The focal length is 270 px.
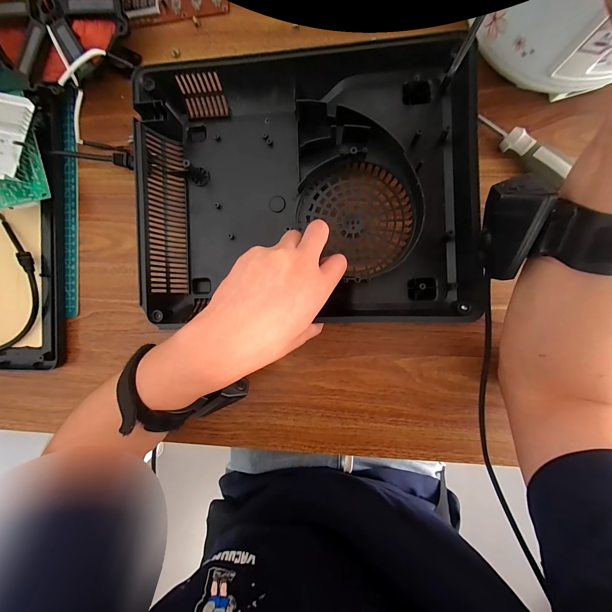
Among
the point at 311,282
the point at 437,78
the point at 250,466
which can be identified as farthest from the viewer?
the point at 250,466

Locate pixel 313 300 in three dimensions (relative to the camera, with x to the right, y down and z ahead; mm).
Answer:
(6, -4, 218)

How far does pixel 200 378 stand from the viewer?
0.634ft

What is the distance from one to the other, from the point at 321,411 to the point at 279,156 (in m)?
0.301

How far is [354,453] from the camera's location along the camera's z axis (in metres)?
0.316

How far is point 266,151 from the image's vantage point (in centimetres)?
31.4

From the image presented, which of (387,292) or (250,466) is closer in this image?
(387,292)

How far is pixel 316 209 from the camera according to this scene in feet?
1.001

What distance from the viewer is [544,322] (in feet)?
0.652

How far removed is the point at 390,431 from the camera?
0.312 metres

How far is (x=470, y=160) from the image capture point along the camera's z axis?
258 mm

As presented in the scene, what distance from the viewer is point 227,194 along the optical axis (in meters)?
0.320

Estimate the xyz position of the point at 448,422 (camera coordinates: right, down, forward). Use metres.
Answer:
(0.162, 0.133, 0.307)

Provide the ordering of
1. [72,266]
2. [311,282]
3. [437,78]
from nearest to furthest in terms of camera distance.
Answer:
[311,282] < [437,78] < [72,266]

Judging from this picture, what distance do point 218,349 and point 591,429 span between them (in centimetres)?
27.1

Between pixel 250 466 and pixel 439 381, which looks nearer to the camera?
pixel 439 381

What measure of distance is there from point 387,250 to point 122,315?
333 millimetres

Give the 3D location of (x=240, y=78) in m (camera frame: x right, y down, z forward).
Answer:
(-0.071, -0.247, 0.292)

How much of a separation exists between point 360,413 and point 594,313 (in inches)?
8.76

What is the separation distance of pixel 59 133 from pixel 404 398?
532mm

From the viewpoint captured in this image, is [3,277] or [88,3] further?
[3,277]

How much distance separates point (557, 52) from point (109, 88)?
0.473 meters

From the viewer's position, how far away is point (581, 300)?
0.181 meters
